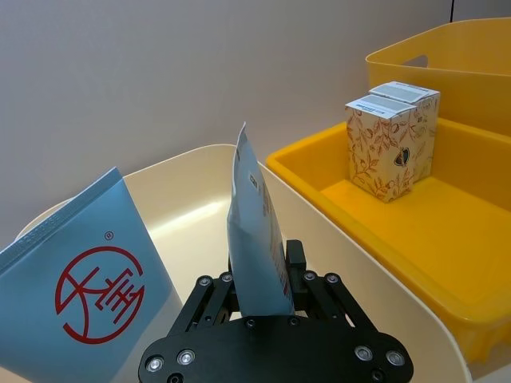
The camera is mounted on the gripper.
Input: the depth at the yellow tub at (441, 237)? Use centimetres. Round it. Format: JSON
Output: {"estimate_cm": 29}
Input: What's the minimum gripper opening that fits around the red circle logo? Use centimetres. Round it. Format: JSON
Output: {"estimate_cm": 4}
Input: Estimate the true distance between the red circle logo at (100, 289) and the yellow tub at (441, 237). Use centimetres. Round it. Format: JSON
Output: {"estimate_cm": 28}
